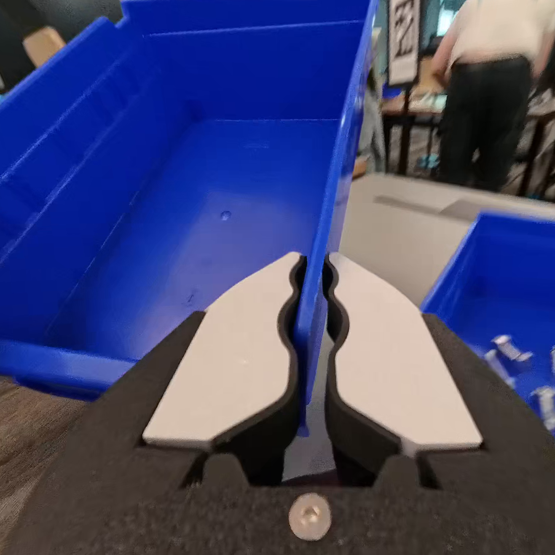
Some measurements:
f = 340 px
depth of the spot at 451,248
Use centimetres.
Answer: Its depth is about 51.4 centimetres.
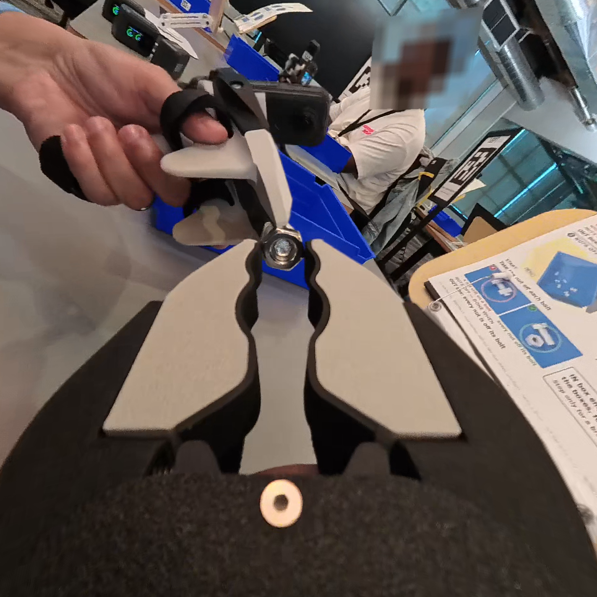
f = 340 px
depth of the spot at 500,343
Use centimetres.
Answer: Its depth is about 34.6 centimetres.
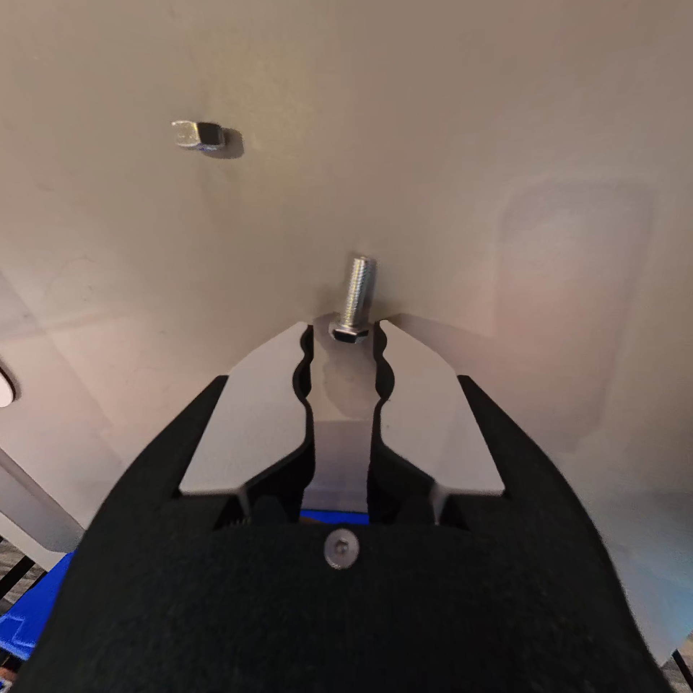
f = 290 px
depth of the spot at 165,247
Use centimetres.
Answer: Its depth is about 14.5 centimetres.
